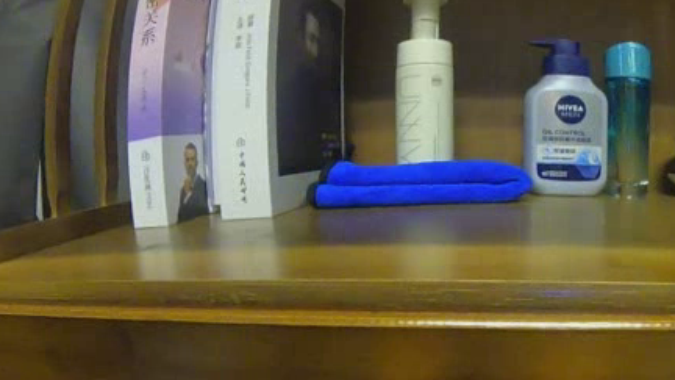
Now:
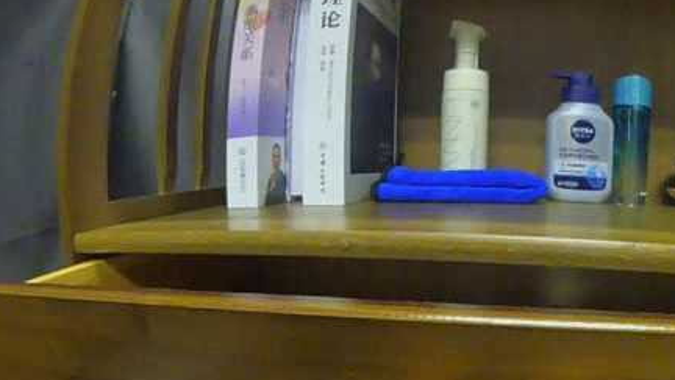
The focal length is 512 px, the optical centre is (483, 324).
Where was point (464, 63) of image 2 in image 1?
[422, 32]
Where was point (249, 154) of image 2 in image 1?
[153, 159]
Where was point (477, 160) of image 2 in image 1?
[442, 148]
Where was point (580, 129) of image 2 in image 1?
[567, 106]
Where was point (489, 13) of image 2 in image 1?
out of view
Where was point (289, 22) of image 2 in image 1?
out of view
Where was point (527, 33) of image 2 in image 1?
out of view
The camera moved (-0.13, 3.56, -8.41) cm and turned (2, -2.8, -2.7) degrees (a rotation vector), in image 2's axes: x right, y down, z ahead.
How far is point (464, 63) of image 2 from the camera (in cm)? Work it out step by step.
Same point in image 1: (422, 32)
Lens distortion: too large to triangulate
Estimated depth ≈ 42.0 cm
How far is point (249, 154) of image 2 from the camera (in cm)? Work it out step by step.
Same point in image 1: (153, 159)
Lens distortion: too large to triangulate
Estimated depth ≈ 34.7 cm
